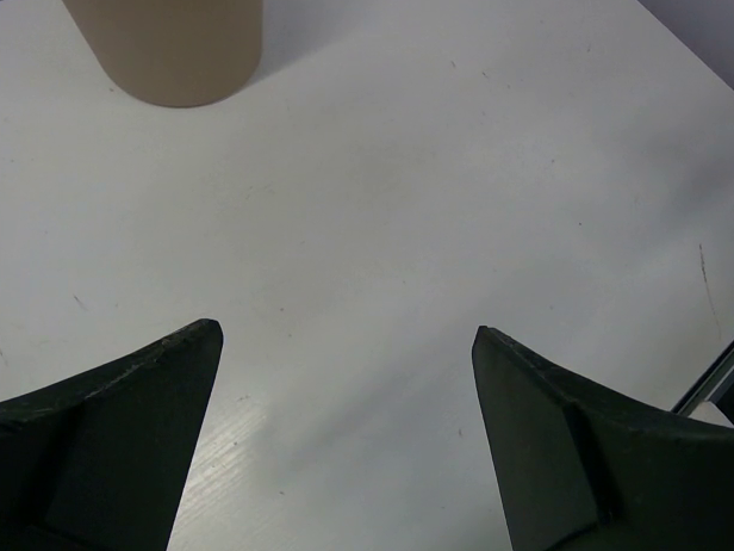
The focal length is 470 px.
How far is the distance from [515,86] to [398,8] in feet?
0.521

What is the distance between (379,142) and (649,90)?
34.3 cm

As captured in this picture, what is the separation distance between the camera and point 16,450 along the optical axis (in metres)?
0.063

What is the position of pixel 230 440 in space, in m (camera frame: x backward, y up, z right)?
(-0.354, -0.126, -0.104)

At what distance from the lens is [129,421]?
9.3 centimetres

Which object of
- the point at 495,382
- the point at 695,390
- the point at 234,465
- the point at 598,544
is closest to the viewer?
the point at 598,544

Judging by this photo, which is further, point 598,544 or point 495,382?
point 495,382

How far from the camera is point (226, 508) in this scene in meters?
0.338

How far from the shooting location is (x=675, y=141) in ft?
1.738

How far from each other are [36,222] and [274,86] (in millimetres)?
248

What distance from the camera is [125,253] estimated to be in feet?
1.277

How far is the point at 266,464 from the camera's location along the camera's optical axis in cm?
35.3

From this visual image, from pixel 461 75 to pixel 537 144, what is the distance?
0.112 metres

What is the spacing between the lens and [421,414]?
1.258 ft

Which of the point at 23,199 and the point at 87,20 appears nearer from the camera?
the point at 87,20

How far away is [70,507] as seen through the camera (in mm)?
75

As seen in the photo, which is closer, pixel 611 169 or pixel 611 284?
pixel 611 284

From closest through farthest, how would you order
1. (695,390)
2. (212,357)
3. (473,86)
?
1. (212,357)
2. (695,390)
3. (473,86)

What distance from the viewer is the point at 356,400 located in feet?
1.244

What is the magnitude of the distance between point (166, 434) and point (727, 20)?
75.4cm

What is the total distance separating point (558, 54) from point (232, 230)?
427 mm

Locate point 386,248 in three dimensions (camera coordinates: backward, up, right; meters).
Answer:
(-0.428, 0.024, 0.018)

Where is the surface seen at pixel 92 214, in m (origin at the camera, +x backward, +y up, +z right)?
(-0.396, 0.052, -0.235)
